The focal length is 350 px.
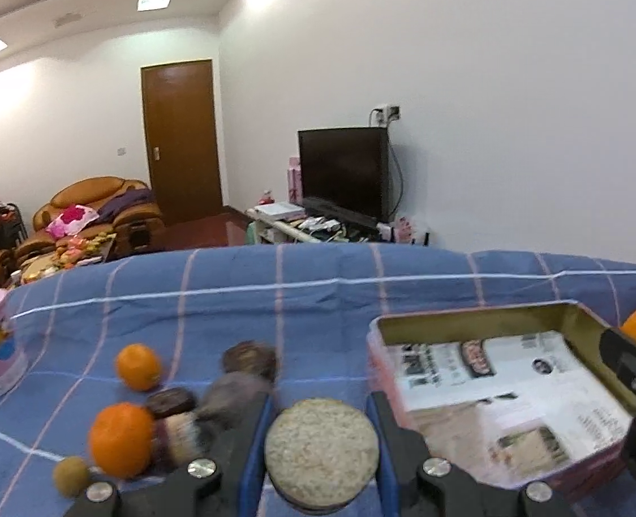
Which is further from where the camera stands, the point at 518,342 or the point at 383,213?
the point at 383,213

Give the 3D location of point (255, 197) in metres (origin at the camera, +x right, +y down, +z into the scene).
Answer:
(-0.633, -0.635, 3.486)

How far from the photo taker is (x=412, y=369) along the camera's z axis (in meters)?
0.239

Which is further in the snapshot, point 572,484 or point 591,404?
point 591,404

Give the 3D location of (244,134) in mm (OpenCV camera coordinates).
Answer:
(-759, -1317, 3429)

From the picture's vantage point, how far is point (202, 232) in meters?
3.702

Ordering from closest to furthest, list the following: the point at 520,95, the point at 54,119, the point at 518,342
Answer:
the point at 518,342 < the point at 520,95 < the point at 54,119

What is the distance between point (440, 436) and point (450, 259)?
0.171 meters

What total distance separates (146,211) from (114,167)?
119.4 centimetres

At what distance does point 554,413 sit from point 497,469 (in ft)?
0.240

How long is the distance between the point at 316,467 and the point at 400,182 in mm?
1632

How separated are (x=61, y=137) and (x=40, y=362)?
13.733 ft

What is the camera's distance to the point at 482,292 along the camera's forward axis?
0.287 meters

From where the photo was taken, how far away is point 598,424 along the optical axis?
165 millimetres

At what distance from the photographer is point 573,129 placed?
82.0 centimetres

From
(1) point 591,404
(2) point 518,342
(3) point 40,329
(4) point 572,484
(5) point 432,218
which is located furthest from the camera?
(5) point 432,218

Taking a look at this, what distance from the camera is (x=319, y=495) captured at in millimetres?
73

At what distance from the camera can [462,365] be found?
0.795ft

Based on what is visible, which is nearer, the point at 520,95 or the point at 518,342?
the point at 518,342

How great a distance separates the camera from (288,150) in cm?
260.0

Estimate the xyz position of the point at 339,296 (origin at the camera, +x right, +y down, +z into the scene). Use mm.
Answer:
(18, 32, 291)

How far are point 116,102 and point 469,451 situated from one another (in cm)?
448.2

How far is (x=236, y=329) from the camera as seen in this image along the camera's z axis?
282 mm
